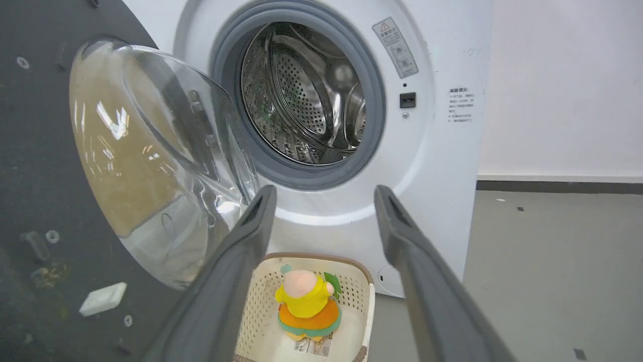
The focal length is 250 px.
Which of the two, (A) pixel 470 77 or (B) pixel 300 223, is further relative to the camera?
(B) pixel 300 223

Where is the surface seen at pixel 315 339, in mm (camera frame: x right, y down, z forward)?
(-12, 360, 547)

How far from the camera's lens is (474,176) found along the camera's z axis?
1.207 feet

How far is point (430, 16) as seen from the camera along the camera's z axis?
0.949ft

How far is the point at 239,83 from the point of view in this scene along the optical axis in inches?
20.04

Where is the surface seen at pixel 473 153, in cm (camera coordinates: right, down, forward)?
(22.1, -3.8, 35.1)

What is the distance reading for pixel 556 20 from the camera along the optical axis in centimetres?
59.7

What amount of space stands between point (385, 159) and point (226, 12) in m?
0.361

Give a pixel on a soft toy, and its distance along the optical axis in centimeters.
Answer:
(306, 301), 52.0 centimeters

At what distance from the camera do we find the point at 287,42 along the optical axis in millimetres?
757

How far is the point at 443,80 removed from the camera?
0.318m

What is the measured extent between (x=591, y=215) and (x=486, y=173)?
1.004 feet

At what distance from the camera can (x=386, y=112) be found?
388 millimetres

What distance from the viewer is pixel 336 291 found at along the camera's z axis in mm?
555

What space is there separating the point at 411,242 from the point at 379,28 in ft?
1.117

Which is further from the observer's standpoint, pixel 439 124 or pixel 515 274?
pixel 515 274

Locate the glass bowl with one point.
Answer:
[141,151]

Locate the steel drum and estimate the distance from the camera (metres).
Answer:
[301,101], 0.842 metres

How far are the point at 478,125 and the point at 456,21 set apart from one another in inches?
5.28

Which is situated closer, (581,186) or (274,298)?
(274,298)
